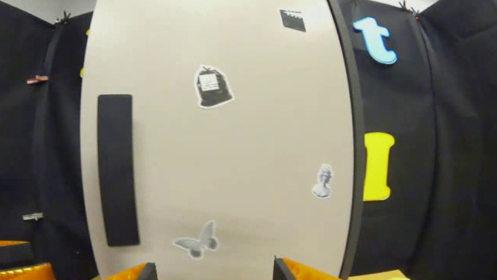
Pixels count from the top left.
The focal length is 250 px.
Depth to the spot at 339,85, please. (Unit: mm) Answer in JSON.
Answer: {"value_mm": 331}
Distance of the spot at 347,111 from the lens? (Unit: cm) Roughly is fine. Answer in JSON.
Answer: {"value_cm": 33}
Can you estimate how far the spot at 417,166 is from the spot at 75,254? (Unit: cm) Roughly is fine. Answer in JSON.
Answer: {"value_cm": 151}
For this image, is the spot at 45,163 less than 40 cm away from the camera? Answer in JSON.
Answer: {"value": false}
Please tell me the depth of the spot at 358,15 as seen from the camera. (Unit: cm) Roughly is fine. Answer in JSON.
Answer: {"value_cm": 93}
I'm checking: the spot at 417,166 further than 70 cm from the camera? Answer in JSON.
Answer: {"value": true}
